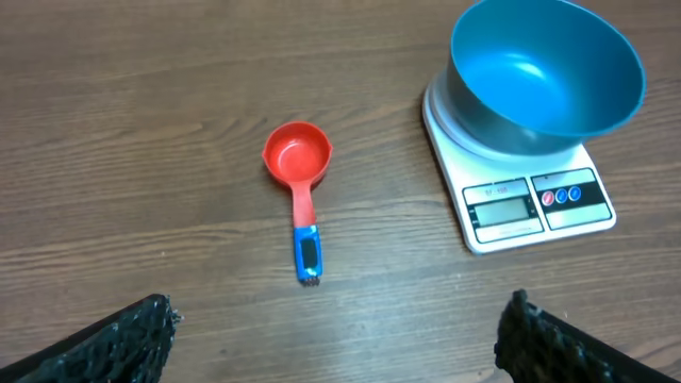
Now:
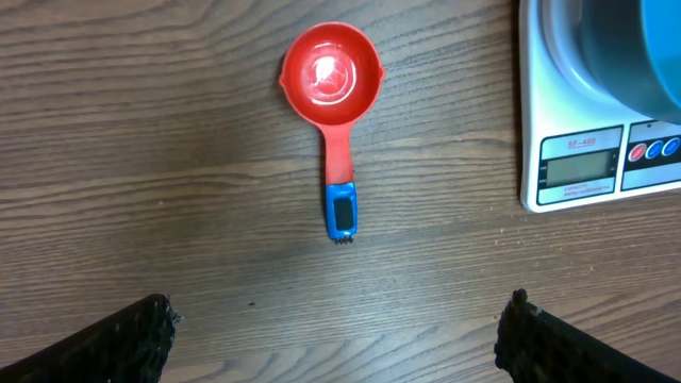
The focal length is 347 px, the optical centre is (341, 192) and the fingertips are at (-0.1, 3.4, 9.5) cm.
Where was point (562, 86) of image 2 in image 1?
[465, 154]
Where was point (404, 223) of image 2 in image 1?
[366, 270]
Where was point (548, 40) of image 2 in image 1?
[443, 127]
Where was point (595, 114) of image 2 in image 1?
[498, 170]
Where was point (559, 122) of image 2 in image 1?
[471, 177]
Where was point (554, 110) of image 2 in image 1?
[464, 168]
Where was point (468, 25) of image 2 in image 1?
[393, 132]
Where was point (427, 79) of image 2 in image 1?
[369, 163]
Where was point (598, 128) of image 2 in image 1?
[505, 180]
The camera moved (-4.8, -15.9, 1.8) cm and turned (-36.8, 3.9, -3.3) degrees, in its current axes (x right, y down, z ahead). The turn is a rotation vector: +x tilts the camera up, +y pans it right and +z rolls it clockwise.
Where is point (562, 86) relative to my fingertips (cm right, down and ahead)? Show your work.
Same point in image 1: (465, 154)
Lens distortion: small
With the camera's turn undone = (465, 154) rotated by (36.8, -3.9, 3.3) degrees = (486, -116)
Shift in y = -116 - 86 = -202 px
Pixels from centre = -116 - 192 = -308 px
Depth = (focal length × move down - pixels from centre × move ahead) / shift = (347 × (-15.9) - (-308) × 1.8) / (-202) = (-5517.3 - (-554.4)) / (-202) = -4962.9 / (-202) = 24.6 cm
Right of the camera ≈ 15.8 cm
Down from the camera ≈ -7.6 cm
From the fingertips = (right, down, depth) - fingertips = (15.8, -7.6, 24.6) - (-0.1, 3.4, 9.5) = (15.9, -11.0, 15.1) cm
Would the fingertips close on that exact spot? no
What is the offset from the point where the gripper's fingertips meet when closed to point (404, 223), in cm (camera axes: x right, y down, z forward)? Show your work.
Same point in image 1: (366, 270)
Lens distortion: small
With the camera's turn undone = (366, 270) rotated by (36.8, -3.9, 3.3) degrees = (344, 37)
Shift in y = 37 - 223 = -186 px
Pixels from centre = 37 - 192 = -155 px
Depth = (focal length × move down - pixels from centre × move ahead) / shift = (347 × (-15.9) - (-155) × 1.8) / (-186) = (-5517.3 - (-279)) / (-186) = -5238.3 / (-186) = 28.2 cm
Right of the camera = (x - centre x) × depth / focal length = (404 - 341) × 28.2 / 347 = 5.1 cm
Down from the camera = (y - centre y) × depth / focal length = (223 - 192) × 28.2 / 347 = 2.5 cm
From the fingertips = (right, down, depth) - fingertips = (5.1, 2.5, 28.2) - (-0.1, 3.4, 9.5) = (5.2, -0.9, 18.7) cm
Would the fingertips close on that exact spot? no
